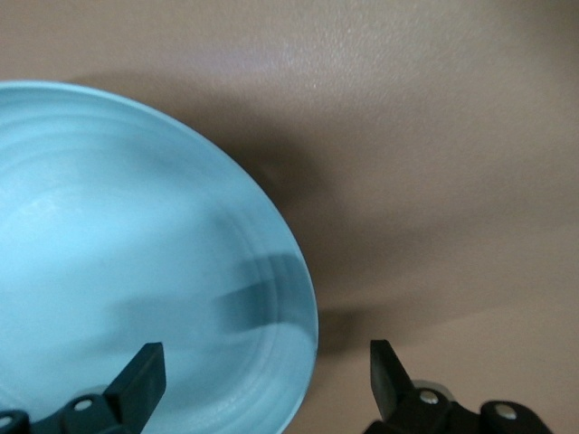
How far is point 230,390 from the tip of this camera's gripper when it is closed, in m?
0.03

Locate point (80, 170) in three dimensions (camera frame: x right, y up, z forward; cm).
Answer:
(-8.6, 2.0, 14.2)

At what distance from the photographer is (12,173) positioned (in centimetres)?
14.0

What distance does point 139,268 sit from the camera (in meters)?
0.16

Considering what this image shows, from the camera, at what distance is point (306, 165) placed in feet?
0.48

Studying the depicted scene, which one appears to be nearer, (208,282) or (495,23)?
(495,23)

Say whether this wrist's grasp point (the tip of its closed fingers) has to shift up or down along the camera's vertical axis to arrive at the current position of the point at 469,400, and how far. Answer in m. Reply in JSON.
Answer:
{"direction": "down", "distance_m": 0.039}

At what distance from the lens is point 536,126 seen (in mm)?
141

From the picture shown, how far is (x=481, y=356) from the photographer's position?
0.586ft

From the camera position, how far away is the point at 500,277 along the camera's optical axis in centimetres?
16.4

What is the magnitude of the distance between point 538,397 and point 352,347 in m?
0.11

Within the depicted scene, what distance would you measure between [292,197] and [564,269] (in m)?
0.13

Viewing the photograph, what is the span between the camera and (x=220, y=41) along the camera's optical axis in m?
0.13

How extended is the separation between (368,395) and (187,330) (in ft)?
0.34

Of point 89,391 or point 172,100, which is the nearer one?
point 172,100

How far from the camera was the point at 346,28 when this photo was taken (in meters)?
0.13

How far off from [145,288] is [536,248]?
181 mm

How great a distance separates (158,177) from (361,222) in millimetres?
88

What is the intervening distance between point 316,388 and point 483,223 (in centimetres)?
11.9

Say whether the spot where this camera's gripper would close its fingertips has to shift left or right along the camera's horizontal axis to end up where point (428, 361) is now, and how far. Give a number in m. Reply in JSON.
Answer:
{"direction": "right", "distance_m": 0.081}

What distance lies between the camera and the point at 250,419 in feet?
0.53

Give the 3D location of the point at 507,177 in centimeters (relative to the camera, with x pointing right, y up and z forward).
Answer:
(9.2, 1.7, 14.8)

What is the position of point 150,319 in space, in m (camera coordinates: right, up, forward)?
(-0.067, -0.048, 0.166)

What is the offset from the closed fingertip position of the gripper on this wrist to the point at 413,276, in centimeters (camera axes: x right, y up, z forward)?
(6.8, 3.3, 0.0)
